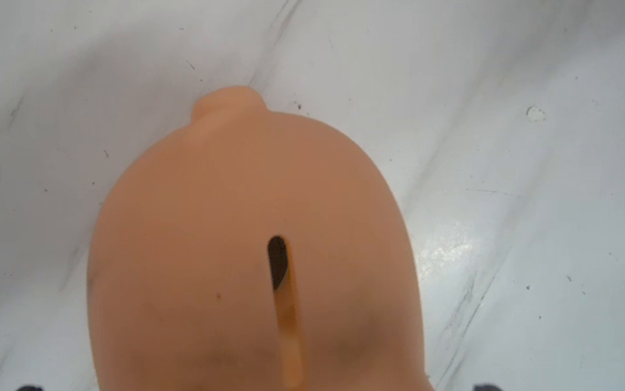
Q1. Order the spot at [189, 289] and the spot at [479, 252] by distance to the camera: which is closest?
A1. spot at [189, 289]

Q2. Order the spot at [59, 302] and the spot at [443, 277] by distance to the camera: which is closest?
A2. spot at [59, 302]

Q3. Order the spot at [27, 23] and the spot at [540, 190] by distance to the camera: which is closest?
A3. spot at [27, 23]

